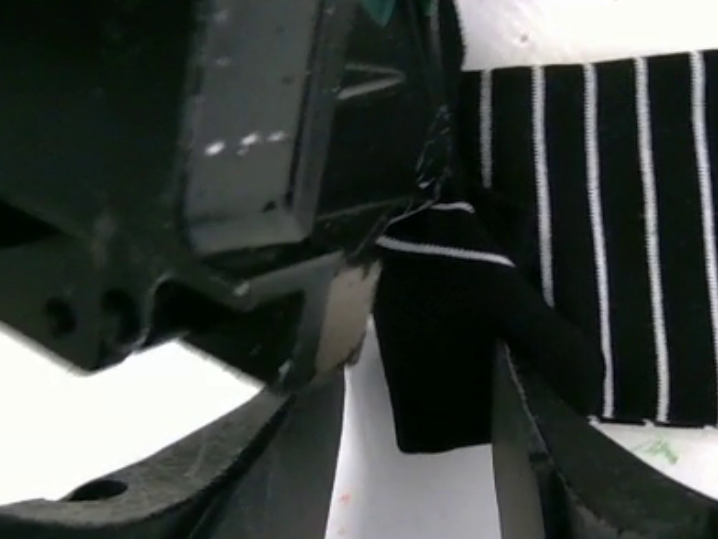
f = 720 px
(1) Tell me how far into the scene the point at <696, 389> sits, measured from the camera. [millimeters]
Solution: 145 millimetres
(2) Report the depth value at the point at <297, 508>. [millimeters]
Solution: 106 millimetres
(3) Camera-to-point at <387, 325> range, in millimeters?
Solution: 148 millimetres
(4) Tell me how far into the scene the point at <548, 160> sits, measured from the camera. [millimeters]
Solution: 152 millimetres
(5) Need the closer of the point at <576, 66> and the point at <301, 497> to the camera.
Solution: The point at <301, 497>
(6) Need depth of the point at <471, 11> from the camera. [millimeters]
Solution: 157 millimetres
